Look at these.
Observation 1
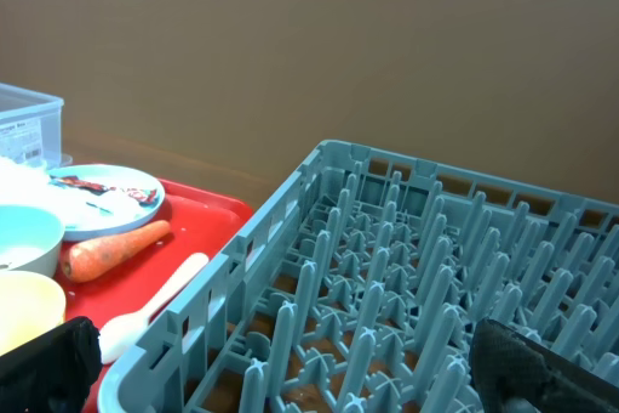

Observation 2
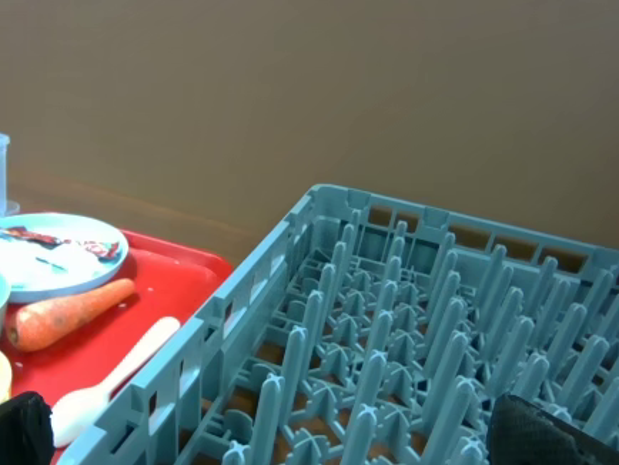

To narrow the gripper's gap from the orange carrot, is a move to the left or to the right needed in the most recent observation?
left
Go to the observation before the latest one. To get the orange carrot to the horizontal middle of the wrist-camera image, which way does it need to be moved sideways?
right
